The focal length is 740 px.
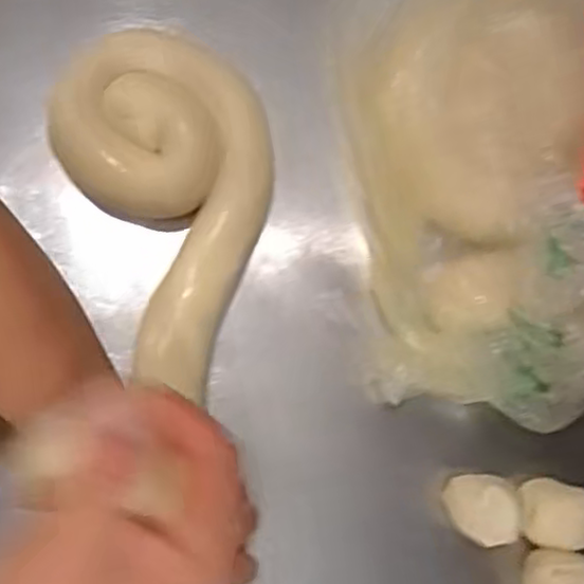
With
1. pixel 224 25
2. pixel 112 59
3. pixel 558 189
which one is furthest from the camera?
pixel 224 25

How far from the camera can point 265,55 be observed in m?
0.619

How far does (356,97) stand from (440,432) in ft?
0.893

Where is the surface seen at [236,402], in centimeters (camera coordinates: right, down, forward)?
(-4.7, 8.8, 61.0)

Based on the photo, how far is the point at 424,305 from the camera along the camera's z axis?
581 mm

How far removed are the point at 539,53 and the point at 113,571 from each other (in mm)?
457

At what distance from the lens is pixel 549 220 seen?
523mm

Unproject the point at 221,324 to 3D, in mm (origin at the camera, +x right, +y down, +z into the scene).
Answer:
(-58, 25, 603)

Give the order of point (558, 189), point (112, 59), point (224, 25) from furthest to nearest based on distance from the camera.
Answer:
point (224, 25) → point (112, 59) → point (558, 189)

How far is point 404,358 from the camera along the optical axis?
1.910ft

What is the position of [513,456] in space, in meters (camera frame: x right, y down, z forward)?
(0.169, 0.125, 0.633)

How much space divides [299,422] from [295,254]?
0.439ft

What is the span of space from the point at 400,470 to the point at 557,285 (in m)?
0.187

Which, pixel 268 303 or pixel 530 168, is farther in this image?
pixel 268 303

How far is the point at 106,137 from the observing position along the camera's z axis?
22.00 inches

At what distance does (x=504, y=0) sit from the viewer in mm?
564

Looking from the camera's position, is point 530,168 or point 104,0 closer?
point 530,168

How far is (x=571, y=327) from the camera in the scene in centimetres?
54.6

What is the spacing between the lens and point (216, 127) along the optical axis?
0.568 metres

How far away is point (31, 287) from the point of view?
398 millimetres

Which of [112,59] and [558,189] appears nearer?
[558,189]

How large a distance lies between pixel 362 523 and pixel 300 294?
0.587ft

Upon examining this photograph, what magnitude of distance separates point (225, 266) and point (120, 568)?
1.158 feet
